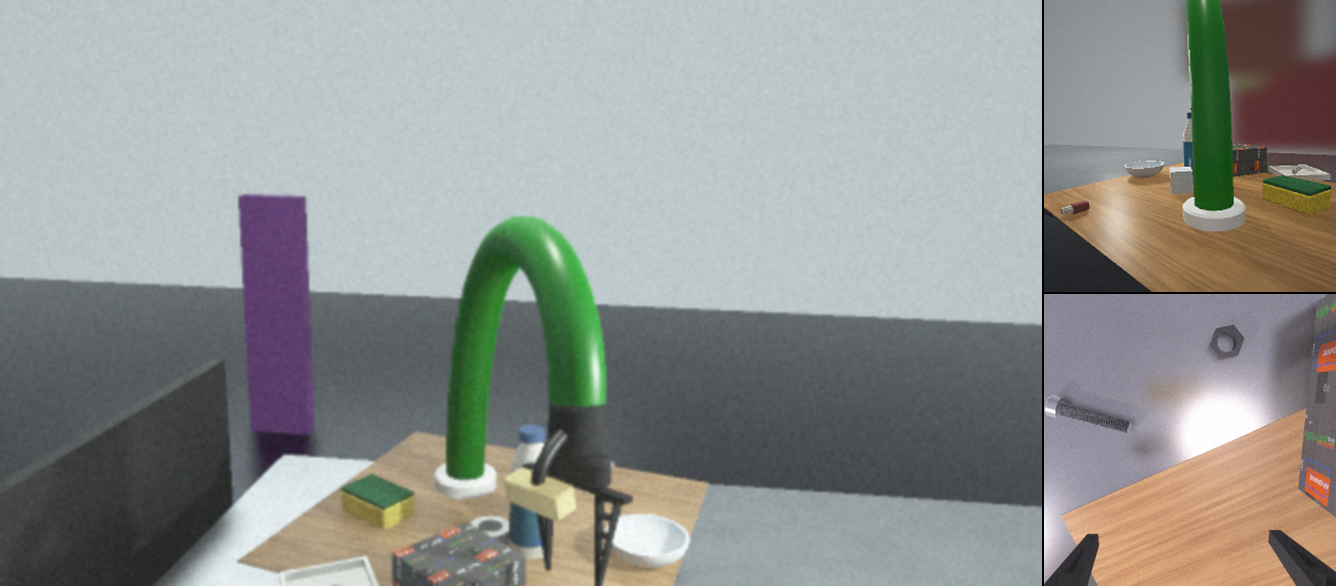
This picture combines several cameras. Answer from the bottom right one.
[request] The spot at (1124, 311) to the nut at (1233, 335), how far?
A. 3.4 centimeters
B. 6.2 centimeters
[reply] B.
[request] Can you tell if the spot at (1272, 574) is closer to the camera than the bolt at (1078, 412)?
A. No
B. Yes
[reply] A.
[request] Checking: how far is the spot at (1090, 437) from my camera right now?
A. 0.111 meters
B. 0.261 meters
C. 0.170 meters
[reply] C.
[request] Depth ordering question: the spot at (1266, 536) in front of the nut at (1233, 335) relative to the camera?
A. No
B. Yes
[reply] A.
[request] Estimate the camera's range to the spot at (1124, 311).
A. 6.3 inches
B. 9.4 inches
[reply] A.
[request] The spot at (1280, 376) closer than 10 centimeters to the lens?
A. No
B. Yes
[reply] A.
